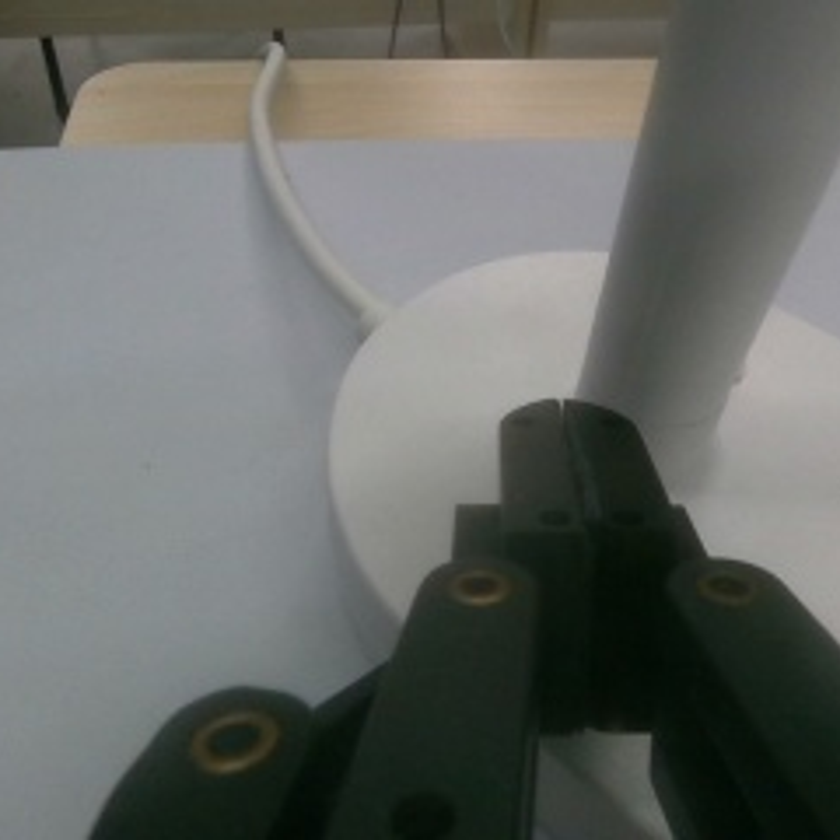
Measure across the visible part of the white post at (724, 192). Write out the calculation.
Real size ≈ 2.1 cm
Endpoints: (637, 152), (802, 229)
Size in the image = √((802 − 637)² + (229 − 152)²) = 182 px
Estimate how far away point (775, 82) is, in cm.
7.3
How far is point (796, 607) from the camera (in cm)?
6.8
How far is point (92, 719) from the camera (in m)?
0.12
